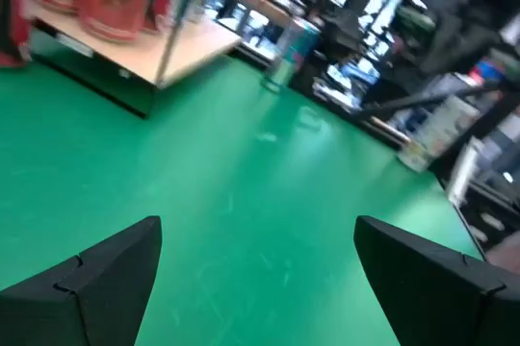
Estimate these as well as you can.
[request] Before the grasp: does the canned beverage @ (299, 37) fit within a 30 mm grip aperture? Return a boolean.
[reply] false
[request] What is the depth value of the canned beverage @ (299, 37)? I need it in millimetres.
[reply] 584 mm
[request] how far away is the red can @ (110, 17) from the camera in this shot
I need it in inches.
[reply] 13.0 in
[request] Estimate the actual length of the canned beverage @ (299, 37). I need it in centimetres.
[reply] 14.0 cm
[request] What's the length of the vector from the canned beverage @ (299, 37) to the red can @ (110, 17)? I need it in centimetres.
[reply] 37.2 cm
